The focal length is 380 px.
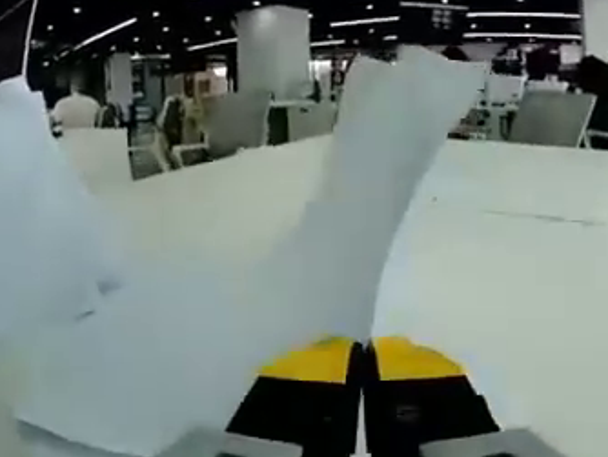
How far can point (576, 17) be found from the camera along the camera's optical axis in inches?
151.82

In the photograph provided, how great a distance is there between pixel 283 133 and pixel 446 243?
363.7 centimetres

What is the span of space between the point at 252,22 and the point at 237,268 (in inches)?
205.94

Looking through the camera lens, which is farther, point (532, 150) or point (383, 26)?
point (383, 26)

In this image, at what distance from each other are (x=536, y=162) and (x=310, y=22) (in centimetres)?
488.7

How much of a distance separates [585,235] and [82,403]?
443mm

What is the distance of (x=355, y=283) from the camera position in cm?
12.0

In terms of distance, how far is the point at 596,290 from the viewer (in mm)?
227

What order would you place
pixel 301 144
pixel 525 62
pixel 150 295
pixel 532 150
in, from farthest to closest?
pixel 525 62 > pixel 301 144 > pixel 532 150 > pixel 150 295

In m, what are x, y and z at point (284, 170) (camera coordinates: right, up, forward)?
(-0.036, 0.108, 0.714)

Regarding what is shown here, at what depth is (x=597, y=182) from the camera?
1.609ft

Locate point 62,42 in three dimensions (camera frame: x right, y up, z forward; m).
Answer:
(-3.638, 2.447, 4.299)

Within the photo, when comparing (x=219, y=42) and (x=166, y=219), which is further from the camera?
(x=219, y=42)

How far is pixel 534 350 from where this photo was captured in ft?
0.617

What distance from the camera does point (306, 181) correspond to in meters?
0.623

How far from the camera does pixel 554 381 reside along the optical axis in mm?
160

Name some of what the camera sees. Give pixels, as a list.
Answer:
- single white sheet (379, 162)

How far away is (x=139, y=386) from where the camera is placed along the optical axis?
7.43 inches
